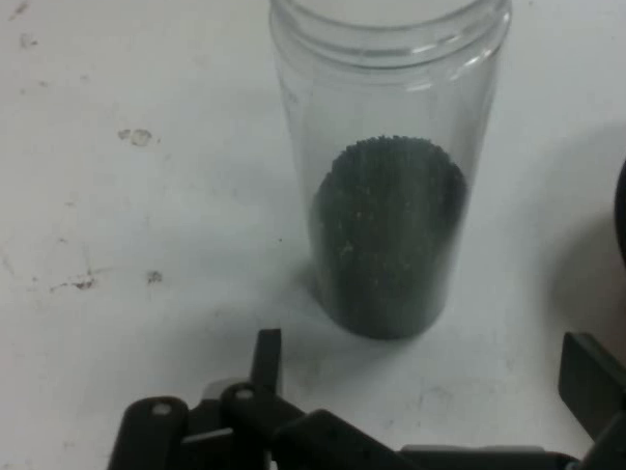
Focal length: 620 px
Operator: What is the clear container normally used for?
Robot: Storing dry goods
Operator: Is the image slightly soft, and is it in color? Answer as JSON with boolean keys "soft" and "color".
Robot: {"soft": true, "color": true}
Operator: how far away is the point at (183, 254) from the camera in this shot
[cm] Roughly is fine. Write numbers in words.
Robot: Thirty-two centimetres
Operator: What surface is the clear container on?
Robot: A white surface with dark marks
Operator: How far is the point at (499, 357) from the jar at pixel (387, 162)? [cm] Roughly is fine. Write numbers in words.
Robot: Fourteen centimetres
